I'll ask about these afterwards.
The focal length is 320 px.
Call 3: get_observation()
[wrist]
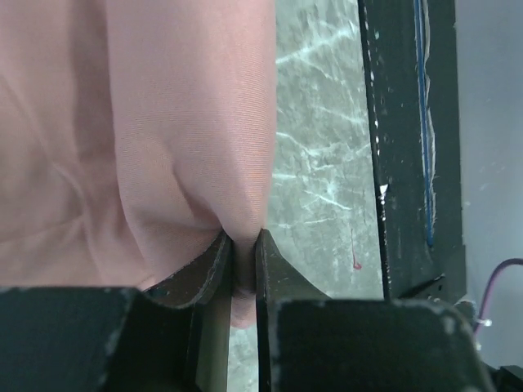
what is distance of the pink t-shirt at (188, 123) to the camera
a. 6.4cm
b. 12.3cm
b.
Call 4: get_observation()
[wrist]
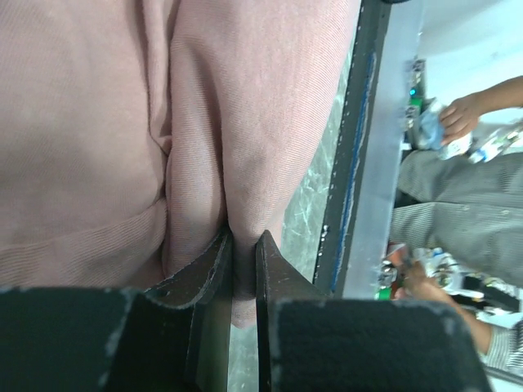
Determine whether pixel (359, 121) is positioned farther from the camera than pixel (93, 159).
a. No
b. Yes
b.
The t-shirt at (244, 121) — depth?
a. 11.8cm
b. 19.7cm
a.
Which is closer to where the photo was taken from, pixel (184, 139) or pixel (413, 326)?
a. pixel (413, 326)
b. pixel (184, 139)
a.
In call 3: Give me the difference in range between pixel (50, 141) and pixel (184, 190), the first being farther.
2.0cm
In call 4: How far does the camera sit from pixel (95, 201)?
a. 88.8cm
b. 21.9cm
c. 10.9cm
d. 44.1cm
c.
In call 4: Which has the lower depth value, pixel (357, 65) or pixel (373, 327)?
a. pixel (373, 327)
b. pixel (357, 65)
a.
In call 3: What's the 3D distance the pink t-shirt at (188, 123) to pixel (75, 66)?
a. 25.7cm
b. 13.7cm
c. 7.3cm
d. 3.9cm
c.
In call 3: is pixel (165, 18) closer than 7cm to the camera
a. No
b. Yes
a.
